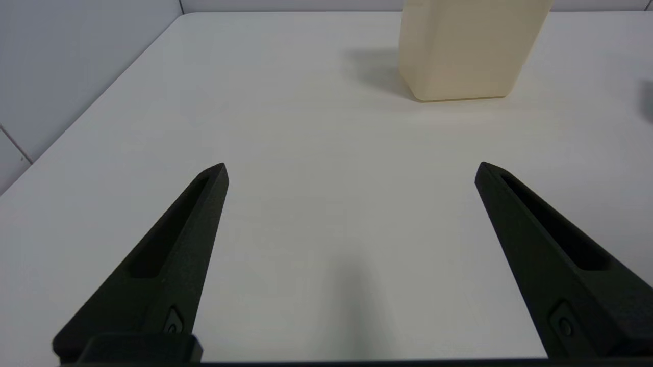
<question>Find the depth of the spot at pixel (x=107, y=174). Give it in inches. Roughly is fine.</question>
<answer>11 inches</answer>
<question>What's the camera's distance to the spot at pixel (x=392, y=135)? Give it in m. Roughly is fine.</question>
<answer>0.31 meters</answer>
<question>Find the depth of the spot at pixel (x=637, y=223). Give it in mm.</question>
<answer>231 millimeters</answer>
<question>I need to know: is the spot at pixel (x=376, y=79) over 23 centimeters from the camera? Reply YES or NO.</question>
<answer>YES</answer>
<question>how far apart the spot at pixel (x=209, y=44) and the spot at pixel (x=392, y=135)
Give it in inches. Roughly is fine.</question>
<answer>13 inches</answer>
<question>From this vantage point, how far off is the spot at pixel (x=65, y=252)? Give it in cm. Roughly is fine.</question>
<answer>22 centimeters</answer>
